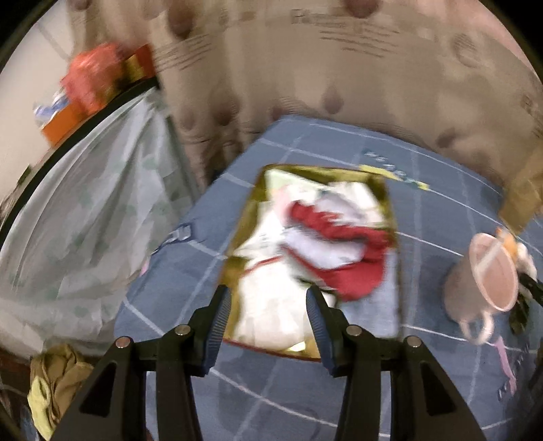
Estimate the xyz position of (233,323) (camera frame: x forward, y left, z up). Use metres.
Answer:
(0.190, 0.034, -0.089)

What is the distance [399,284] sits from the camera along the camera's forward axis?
0.170 m

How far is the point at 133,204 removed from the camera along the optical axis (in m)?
0.558

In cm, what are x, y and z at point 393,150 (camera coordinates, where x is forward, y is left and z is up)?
(36.2, -27.0, 18.0)

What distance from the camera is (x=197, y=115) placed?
47.9 cm

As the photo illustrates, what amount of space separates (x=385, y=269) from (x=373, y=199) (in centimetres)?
11.3

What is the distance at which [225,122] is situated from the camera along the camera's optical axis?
0.599m

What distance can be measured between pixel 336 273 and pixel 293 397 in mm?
133

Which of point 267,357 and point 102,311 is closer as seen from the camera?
point 267,357

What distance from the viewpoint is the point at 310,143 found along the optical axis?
0.392m

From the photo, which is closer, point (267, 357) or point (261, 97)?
point (267, 357)

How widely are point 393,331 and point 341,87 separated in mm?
470

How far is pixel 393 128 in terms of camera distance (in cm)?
37.3

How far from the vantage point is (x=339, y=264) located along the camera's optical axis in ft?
0.584

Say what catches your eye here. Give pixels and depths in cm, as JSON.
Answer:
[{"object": "gold-lined box", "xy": [390, 305], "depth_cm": 15.8}]

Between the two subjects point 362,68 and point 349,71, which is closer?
point 362,68

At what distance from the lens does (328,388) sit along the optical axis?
159 millimetres

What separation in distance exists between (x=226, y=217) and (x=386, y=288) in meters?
0.228
